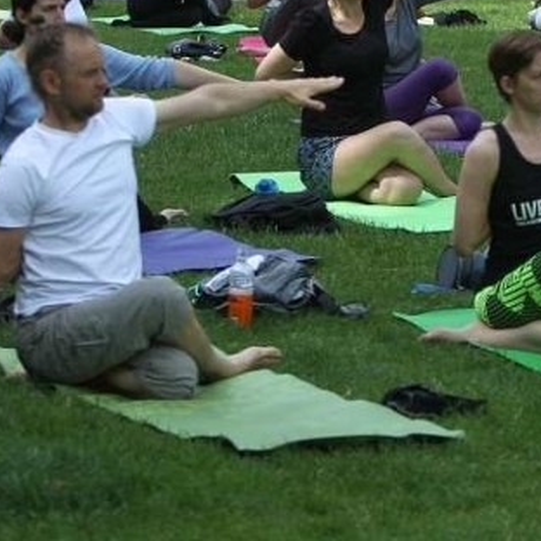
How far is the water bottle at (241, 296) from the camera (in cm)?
839.1
